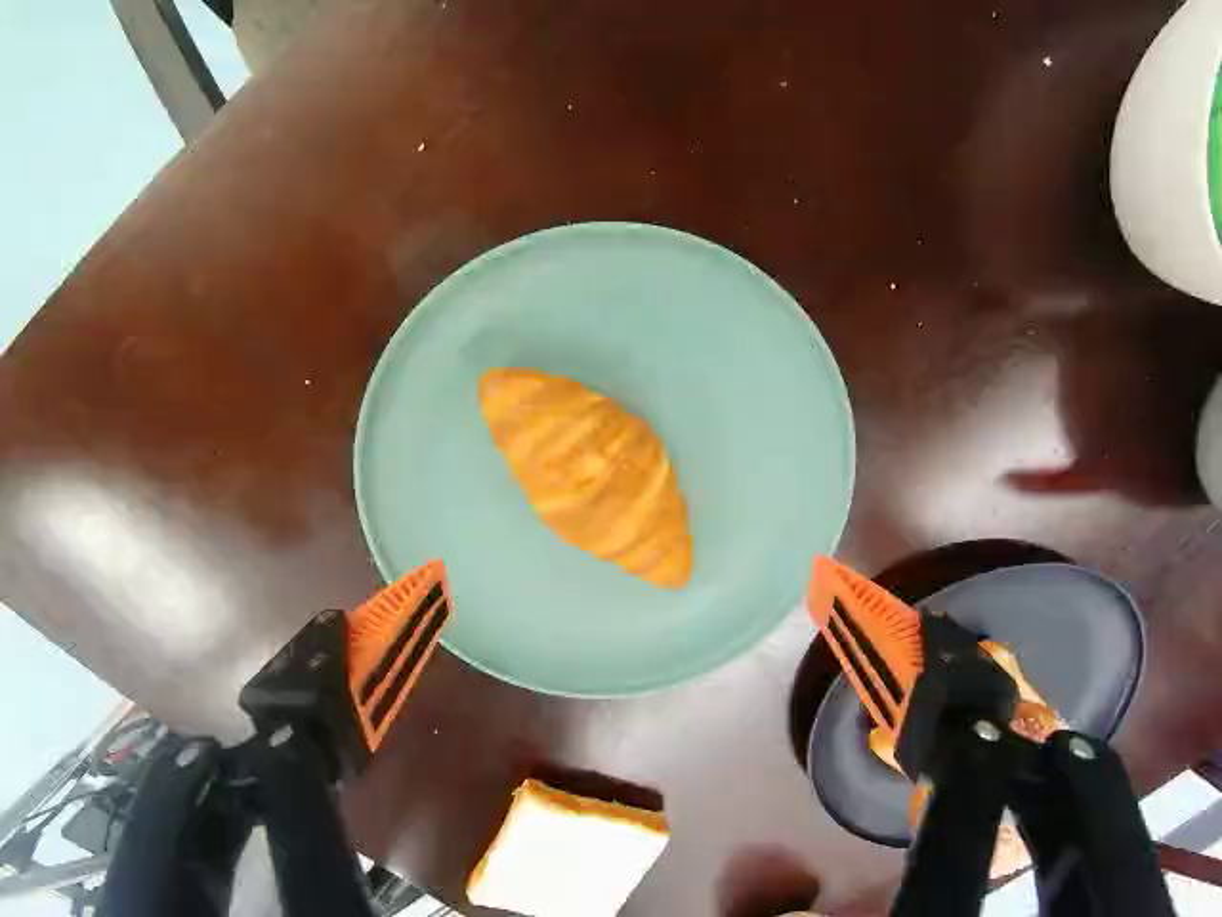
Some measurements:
Query: Could you estimate the x, y, z coordinates of the croissant relative to the camera? I'd like them in centimeters, and the axes are x right, y down, z forward.
Result: (-1.9, -0.1, 20.4)
